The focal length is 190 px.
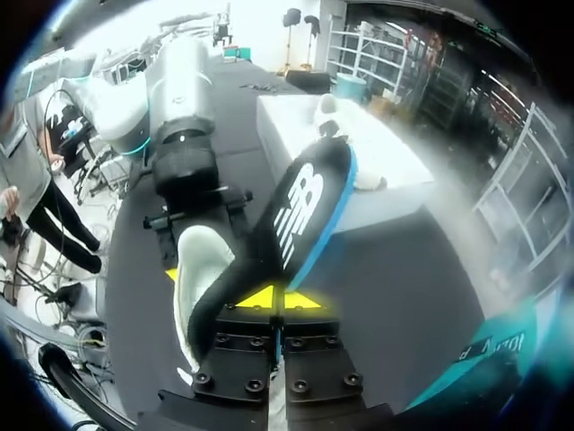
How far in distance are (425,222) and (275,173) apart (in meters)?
0.349

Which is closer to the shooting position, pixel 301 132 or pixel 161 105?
pixel 161 105

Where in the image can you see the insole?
(300, 211)

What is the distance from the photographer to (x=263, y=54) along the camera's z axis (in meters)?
2.971

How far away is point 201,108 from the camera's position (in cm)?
19.7

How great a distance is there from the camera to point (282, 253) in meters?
0.119

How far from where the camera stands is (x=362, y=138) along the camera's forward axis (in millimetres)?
349

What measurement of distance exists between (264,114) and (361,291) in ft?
1.318

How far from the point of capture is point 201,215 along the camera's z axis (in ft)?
0.715

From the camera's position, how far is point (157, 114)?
177 millimetres

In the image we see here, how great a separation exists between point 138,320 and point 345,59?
5.108 meters

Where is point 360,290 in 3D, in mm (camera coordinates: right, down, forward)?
(118, 110, 250)

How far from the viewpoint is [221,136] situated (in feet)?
1.569

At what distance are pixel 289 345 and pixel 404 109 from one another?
137.47 inches

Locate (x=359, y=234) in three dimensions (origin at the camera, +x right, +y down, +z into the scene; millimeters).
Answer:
(135, 32, 308)

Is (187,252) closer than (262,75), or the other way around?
(187,252)

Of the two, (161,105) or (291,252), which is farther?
(161,105)

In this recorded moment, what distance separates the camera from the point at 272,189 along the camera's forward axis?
362mm
